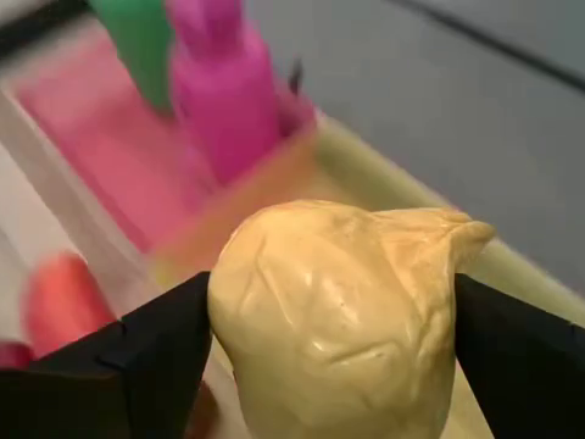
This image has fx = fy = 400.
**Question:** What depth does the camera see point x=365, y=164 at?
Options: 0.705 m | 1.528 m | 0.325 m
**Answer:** 0.325 m

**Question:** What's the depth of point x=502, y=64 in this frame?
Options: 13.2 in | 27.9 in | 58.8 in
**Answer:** 58.8 in

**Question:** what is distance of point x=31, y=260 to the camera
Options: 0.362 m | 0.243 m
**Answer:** 0.362 m

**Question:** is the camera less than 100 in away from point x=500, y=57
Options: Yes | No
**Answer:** Yes

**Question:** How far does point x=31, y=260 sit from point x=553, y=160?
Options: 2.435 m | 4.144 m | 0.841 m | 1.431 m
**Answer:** 1.431 m

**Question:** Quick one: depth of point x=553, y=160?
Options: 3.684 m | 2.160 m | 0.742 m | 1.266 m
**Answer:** 1.266 m

